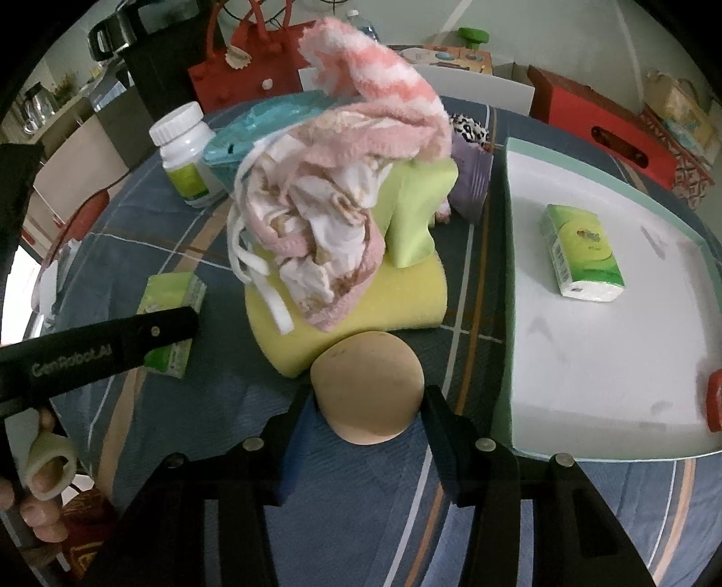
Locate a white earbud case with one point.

This image doesn't seem to have a white earbud case in it.

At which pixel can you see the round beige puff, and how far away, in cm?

[368, 389], 11.4 cm

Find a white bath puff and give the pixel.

The camera can't see the white bath puff from here.

